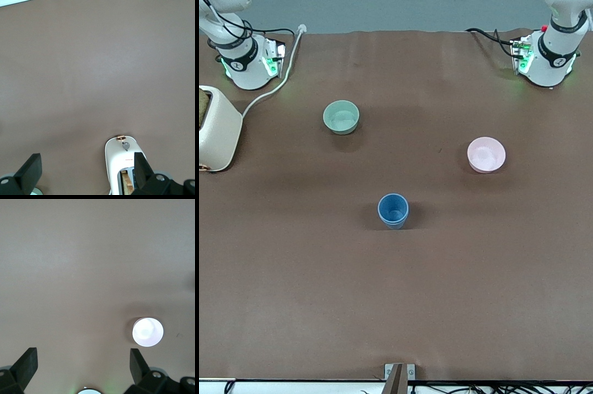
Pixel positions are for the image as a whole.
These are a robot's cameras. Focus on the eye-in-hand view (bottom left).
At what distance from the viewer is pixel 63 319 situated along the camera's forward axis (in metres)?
0.645

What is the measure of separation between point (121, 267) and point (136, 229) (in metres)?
0.147

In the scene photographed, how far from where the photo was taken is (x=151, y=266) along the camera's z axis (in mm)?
607

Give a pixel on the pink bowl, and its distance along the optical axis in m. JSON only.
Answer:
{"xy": [147, 332], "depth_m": 0.646}

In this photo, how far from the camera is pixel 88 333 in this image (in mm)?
654

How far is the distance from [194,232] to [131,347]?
503 mm

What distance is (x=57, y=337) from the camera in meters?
0.658

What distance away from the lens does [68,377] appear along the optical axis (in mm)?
689

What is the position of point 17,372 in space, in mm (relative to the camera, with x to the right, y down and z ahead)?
(-59, 56, 113)

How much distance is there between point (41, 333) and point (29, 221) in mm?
443

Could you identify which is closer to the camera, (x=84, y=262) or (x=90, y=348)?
(x=84, y=262)

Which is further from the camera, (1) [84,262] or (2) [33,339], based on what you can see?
(2) [33,339]

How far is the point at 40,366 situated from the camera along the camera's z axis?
2.237 feet

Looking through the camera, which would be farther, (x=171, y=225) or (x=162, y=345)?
(x=162, y=345)

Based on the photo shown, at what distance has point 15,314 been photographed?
64.4cm

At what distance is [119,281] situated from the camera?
0.618m

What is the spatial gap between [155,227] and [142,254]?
0.108 m

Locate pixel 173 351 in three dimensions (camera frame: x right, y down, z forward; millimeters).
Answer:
(321, 234, 665)
